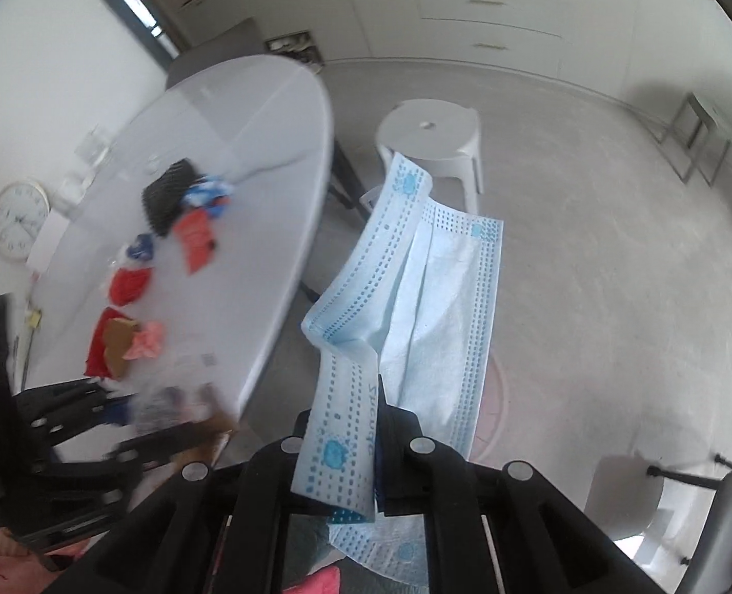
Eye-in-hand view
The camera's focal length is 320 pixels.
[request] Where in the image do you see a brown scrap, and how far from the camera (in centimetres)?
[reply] (120, 344), 31 centimeters
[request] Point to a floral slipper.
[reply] floral slipper not found
